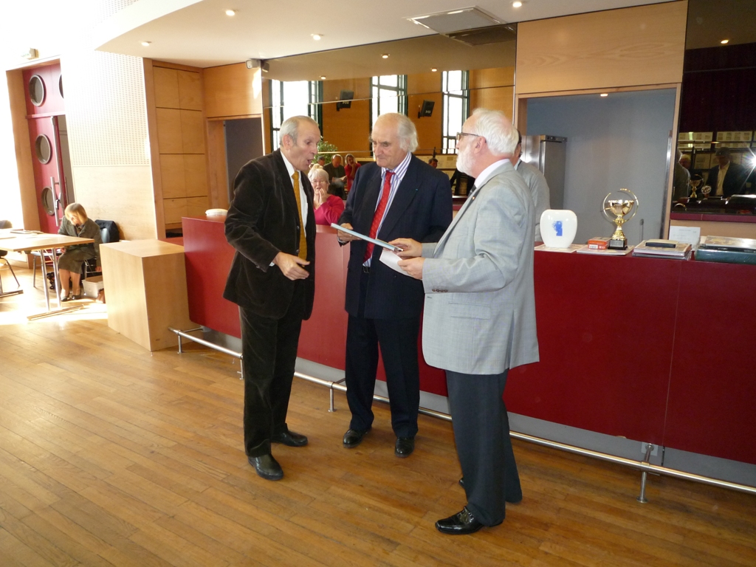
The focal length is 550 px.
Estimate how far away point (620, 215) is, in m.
2.539
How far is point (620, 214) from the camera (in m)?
2.539
